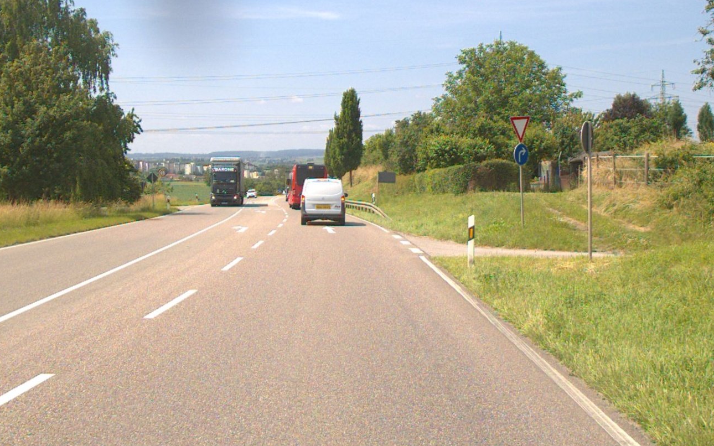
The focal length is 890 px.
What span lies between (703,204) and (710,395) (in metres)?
18.1

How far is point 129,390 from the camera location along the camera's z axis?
268 inches

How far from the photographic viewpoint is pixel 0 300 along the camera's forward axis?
483 inches

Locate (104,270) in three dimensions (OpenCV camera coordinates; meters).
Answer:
(-4.78, 0.86, 16.95)

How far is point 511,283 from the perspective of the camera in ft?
41.5

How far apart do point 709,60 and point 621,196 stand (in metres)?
5.17

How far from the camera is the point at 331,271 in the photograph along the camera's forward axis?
1696cm

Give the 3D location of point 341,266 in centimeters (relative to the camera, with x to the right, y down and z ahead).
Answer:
(-30, 84, 1789)

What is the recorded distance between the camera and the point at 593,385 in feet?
23.5

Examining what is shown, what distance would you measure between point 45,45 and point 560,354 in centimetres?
4711

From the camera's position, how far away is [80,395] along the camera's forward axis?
21.8ft

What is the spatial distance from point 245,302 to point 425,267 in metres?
6.84

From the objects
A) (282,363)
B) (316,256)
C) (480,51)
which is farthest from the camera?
(480,51)

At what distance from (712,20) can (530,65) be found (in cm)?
4914

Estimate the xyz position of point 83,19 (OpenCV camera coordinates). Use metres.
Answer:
(-16.06, -11.42, 51.95)

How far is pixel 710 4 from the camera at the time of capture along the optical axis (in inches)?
984

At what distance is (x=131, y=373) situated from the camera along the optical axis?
738 cm

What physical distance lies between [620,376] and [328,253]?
1517 centimetres

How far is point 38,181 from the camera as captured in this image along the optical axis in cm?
4052

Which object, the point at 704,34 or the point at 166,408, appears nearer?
the point at 166,408

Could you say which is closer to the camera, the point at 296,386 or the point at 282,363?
the point at 296,386

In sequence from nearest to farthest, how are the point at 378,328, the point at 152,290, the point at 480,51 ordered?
1. the point at 378,328
2. the point at 152,290
3. the point at 480,51

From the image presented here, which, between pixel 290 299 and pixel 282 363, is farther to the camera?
pixel 290 299
